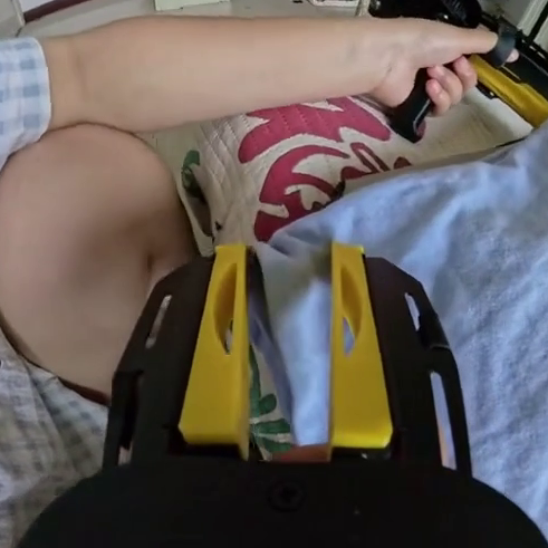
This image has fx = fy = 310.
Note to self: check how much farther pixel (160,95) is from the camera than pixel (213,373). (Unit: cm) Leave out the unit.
13.5
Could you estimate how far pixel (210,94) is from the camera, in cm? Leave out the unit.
21.7
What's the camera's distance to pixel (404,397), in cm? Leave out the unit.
6.6
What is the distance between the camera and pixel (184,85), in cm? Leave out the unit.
20.6
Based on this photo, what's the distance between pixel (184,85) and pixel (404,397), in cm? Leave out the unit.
24.2
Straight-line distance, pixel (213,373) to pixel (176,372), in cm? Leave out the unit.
0.9
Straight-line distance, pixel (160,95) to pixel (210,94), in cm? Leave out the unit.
4.0
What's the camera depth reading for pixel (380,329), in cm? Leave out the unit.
8.2
